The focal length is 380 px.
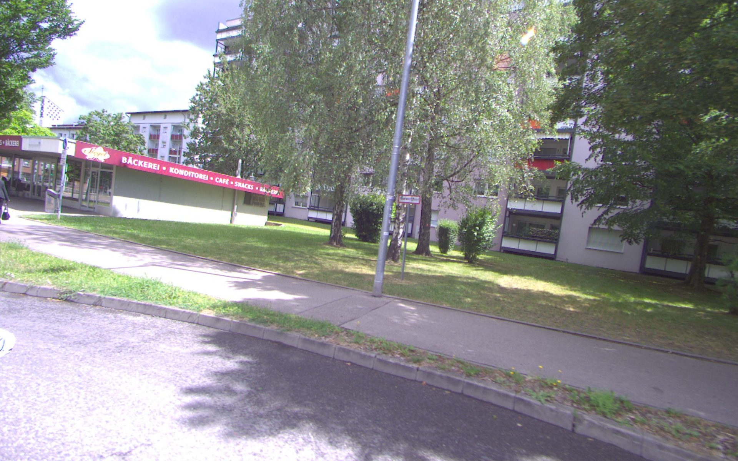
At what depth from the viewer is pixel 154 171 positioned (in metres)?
20.9

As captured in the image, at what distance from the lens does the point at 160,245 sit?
1111cm

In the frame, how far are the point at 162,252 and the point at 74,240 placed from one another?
2.55m

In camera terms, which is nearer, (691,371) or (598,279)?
(691,371)

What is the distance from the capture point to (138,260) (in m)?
8.39

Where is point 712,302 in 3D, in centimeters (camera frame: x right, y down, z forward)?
(1177, 203, 1304)

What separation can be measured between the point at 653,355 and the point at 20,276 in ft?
31.1

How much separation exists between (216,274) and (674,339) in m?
8.72

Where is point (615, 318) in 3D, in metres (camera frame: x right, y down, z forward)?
(5.17, 1.59, 8.02)

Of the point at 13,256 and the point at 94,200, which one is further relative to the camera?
the point at 94,200

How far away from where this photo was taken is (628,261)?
2438 centimetres

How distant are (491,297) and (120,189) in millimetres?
20177

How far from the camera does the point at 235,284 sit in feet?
23.6

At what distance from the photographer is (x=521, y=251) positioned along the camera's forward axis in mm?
26888

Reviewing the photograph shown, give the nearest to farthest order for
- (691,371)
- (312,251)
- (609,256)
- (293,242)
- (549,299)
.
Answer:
(691,371), (549,299), (312,251), (293,242), (609,256)

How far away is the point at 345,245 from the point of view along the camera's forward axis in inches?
685

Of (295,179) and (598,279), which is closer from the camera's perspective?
(295,179)

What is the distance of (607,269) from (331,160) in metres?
20.9

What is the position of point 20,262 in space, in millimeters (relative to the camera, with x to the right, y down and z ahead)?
(-6079, 365, 6579)

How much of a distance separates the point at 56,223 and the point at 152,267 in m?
9.03

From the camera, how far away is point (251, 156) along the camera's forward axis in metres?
33.8

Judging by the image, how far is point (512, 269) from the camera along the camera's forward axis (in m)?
16.8

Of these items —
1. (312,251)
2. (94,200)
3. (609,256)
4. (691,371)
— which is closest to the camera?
(691,371)
